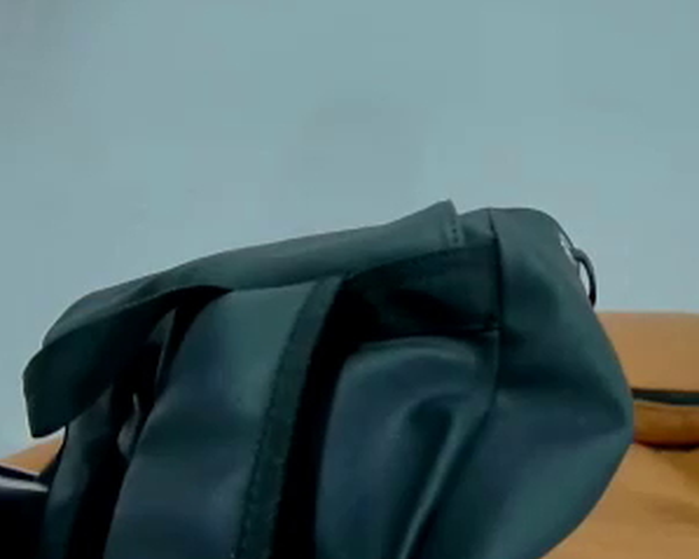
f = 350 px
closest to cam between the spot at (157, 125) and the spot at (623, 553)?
spot at (623, 553)
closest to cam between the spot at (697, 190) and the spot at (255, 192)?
spot at (697, 190)
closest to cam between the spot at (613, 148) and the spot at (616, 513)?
spot at (616, 513)
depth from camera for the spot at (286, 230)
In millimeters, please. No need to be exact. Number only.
542
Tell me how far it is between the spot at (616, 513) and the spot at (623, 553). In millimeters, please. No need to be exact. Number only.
28
